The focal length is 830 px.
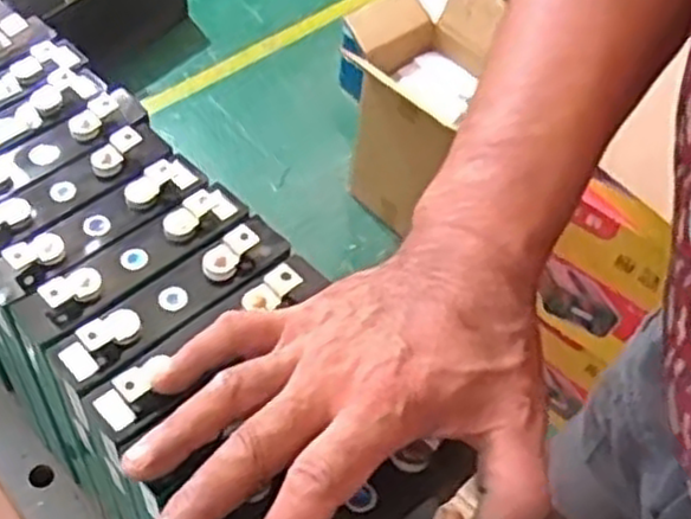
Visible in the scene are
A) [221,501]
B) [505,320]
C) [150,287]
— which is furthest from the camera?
[150,287]

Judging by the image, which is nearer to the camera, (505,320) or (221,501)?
(221,501)

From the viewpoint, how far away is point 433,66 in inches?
66.24

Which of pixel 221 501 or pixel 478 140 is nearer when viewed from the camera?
pixel 221 501

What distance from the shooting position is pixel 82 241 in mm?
425

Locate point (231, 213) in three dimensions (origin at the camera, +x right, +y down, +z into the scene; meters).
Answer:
(-0.062, -0.024, 0.447)

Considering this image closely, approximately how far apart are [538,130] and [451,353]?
0.103 m

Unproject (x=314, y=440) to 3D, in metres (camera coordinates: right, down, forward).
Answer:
(-0.012, 0.070, 0.321)

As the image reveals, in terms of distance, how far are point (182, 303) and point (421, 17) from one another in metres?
1.405

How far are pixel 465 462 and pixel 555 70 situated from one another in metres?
0.169

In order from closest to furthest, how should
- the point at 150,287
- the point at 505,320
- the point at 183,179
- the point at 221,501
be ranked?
the point at 221,501 → the point at 505,320 → the point at 150,287 → the point at 183,179

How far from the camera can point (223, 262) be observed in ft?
1.377

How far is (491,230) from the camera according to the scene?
362 millimetres

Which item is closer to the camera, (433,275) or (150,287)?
(433,275)

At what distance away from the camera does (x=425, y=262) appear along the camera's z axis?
366 mm

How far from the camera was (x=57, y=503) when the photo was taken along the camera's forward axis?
0.550 metres

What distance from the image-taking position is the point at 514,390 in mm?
342

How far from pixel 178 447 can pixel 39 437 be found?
0.992 feet

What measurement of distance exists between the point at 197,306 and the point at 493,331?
0.144 metres

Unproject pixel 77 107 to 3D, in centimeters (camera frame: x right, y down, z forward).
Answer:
(-16.0, -9.2, 48.9)

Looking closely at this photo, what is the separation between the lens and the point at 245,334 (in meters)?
0.364

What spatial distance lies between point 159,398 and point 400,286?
117 mm

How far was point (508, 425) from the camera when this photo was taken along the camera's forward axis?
1.107 ft
